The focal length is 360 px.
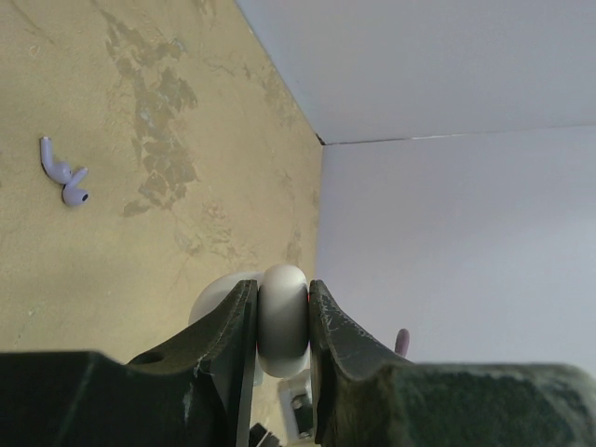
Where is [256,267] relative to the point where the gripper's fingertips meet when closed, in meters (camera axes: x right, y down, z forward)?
(-0.063, 0.039, 0.412)

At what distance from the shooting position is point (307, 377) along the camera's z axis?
0.250 meters

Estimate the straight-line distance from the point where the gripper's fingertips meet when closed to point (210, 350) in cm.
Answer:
7.1

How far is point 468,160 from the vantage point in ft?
2.762

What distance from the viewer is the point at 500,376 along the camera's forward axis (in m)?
0.033

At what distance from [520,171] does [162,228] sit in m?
0.774

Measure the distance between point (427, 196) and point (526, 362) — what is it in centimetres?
39.6

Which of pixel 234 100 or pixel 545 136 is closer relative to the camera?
pixel 234 100

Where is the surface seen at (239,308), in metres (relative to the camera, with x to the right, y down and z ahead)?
(-0.018, 0.024, 0.106)

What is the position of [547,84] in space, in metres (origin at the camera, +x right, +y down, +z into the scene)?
(0.455, -0.265, 0.666)

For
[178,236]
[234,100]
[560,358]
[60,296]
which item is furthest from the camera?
[560,358]

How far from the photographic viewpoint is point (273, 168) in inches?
24.62

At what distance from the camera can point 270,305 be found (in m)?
0.131

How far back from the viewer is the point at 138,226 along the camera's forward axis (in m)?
0.330

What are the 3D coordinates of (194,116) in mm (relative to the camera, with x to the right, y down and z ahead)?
(-124, -125, 411)

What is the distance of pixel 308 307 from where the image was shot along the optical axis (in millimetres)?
130

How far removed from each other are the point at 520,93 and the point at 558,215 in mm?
269

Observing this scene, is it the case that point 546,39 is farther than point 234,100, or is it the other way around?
point 546,39

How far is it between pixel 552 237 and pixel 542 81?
1.030ft

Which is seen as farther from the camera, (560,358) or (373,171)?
(373,171)

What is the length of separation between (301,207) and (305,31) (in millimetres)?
328

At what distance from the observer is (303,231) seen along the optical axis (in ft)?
2.537

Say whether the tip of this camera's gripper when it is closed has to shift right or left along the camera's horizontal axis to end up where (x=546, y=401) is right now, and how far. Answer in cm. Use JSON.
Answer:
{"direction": "right", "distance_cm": 3.0}

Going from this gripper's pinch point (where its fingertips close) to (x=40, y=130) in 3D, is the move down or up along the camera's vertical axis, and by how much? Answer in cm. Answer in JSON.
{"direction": "up", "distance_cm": 9.1}

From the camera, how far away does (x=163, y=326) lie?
0.361m

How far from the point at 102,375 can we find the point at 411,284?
2.690ft

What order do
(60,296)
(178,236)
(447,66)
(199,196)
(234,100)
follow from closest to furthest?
(60,296)
(178,236)
(199,196)
(234,100)
(447,66)
